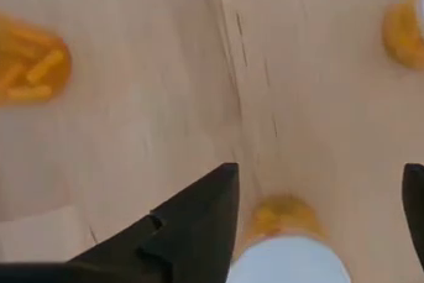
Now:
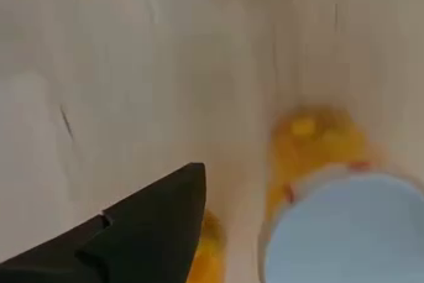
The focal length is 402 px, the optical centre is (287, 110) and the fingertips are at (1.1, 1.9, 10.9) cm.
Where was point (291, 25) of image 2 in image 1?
[243, 141]
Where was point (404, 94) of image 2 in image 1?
[340, 179]
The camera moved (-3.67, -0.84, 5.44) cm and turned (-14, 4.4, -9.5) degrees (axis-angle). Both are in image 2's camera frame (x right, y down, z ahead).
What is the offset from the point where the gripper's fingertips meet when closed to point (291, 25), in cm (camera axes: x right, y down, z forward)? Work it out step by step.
In image 1: (243, 141)
Lens distortion: small
Corrected for the turn = (243, 141) rotated by (14, -4.4, 9.5) degrees = (214, 32)
Shift in x = 214 - 291 = -77 px
Pixels from centre = 214 - 287 = -73 px
Depth = (focal length * move right - pixels from centre * move ahead) / shift = (402 * (-3.67) - (-73) * 5.44) / (-77) = (-1475.34 - (-397.12)) / (-77) = -1078.22 / (-77) = 14.0 cm
Right of the camera = (x - centre x) * depth / focal length = (291 - 287) * 14.0 / 402 = 0.1 cm
Down from the camera = (y - centre y) * depth / focal length = (25 - 110) * 14.0 / 402 = -3.0 cm
From the fingertips = (right, down, depth) - fingertips = (0.1, -3.0, 14.0) - (1.1, 1.9, 10.9) = (-1.0, -4.9, 3.1) cm
Between the fingers? no
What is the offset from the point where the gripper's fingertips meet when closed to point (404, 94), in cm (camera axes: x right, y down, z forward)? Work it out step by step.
In image 1: (340, 179)
Lens distortion: small
Corrected for the turn = (340, 179) rotated by (14, -4.4, 9.5) degrees = (305, 85)
Shift in x = 305 - 404 = -99 px
Pixels from centre = 305 - 287 = 18 px
Depth = (focal length * move right - pixels from centre * move ahead) / shift = (402 * (-3.67) - 18 * 5.44) / (-99) = (-1475.34 - 97.92) / (-99) = -1573.26 / (-99) = 15.9 cm
Right of the camera = (x - centre x) * depth / focal length = (404 - 287) * 15.9 / 402 = 4.6 cm
Down from the camera = (y - centre y) * depth / focal length = (94 - 110) * 15.9 / 402 = -0.6 cm
From the fingertips = (right, down, depth) - fingertips = (4.6, -0.6, 15.9) - (1.1, 1.9, 10.9) = (3.5, -2.5, 5.0) cm
Between the fingers? no
